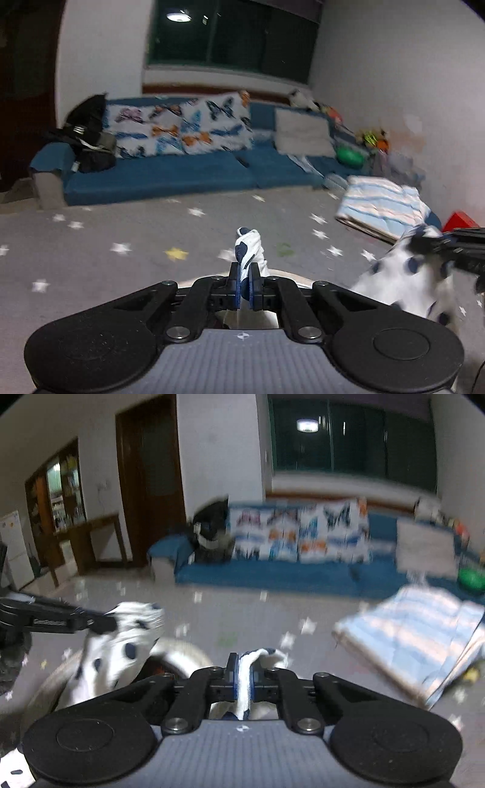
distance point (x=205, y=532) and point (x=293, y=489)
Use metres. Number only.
1.21
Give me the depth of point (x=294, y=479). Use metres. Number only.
2.08
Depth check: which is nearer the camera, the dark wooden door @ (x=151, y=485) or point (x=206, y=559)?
point (x=206, y=559)
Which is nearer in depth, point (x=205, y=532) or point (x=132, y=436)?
point (x=205, y=532)
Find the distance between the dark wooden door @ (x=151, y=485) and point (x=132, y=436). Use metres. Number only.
0.72
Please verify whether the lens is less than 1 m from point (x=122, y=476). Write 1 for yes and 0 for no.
0
